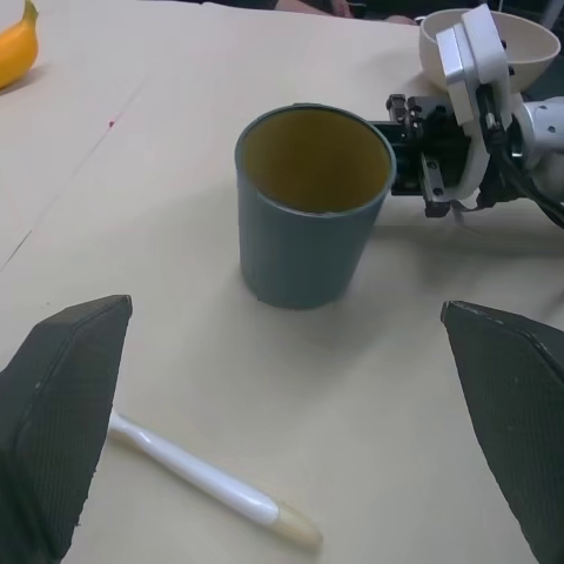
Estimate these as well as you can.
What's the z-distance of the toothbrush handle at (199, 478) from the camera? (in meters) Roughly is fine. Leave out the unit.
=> 0.22
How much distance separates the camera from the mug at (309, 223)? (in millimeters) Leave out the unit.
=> 237
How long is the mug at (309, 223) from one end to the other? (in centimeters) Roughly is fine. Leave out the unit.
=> 12
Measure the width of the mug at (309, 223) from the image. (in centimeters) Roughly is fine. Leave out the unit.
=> 8
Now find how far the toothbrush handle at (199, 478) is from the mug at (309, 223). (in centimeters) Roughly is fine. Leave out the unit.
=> 14
